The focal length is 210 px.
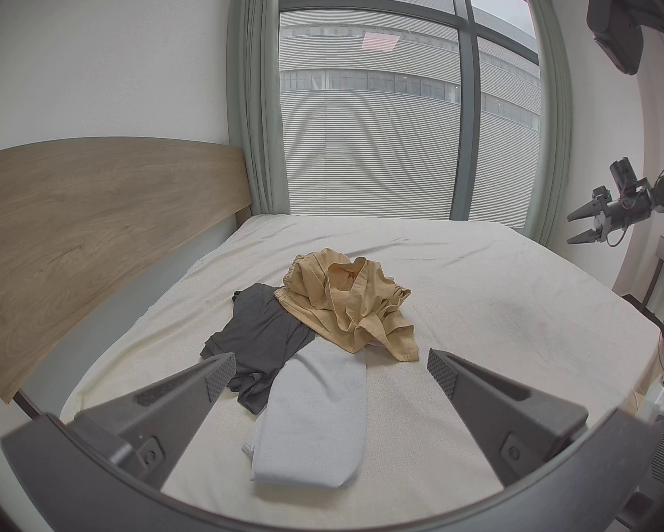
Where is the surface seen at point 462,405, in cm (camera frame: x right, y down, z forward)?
(5.4, 5.8, 6.8)

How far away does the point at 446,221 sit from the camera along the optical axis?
53.08 inches

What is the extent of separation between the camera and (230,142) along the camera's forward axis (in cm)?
114.7

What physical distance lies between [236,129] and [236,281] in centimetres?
110.2

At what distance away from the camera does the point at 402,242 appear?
3.135 feet

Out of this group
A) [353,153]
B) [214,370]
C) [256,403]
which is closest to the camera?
[214,370]

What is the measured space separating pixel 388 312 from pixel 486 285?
1.452 feet

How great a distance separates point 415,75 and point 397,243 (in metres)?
1.320

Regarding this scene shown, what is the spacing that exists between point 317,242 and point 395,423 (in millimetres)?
760

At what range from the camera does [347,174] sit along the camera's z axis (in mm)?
1413

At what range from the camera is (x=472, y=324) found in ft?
1.550

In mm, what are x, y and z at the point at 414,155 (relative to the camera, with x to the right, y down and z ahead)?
(624, -819, 1362)

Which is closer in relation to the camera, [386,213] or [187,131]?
[187,131]

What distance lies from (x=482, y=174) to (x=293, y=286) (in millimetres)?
1733

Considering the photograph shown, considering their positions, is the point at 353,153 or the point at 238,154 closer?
the point at 238,154

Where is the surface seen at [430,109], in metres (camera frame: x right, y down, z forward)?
(0.748, -1.151, 1.200)

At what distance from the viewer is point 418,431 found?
0.865ft

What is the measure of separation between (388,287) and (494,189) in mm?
1673

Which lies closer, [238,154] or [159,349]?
[159,349]

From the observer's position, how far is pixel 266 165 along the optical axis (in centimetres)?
120.9

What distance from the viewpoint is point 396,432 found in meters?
0.268

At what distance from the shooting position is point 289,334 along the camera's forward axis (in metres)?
0.410

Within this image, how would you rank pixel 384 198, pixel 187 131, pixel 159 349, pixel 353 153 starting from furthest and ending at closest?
pixel 384 198 > pixel 353 153 > pixel 187 131 > pixel 159 349
